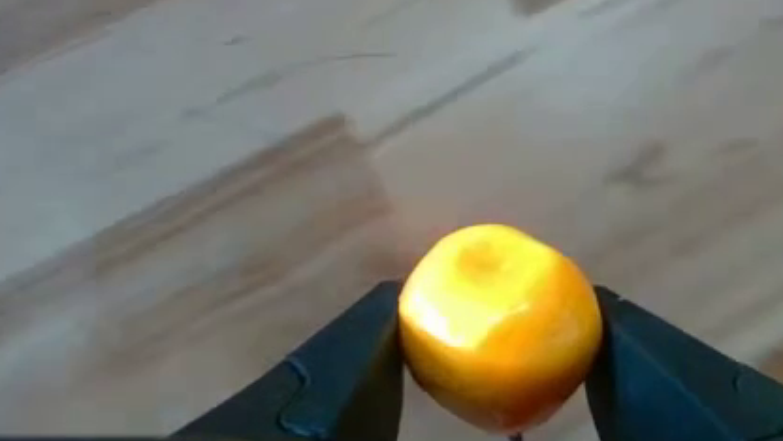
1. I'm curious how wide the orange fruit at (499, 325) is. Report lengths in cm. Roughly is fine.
The orange fruit at (499, 325): about 3 cm.
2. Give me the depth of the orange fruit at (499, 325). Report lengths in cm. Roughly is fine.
9 cm.
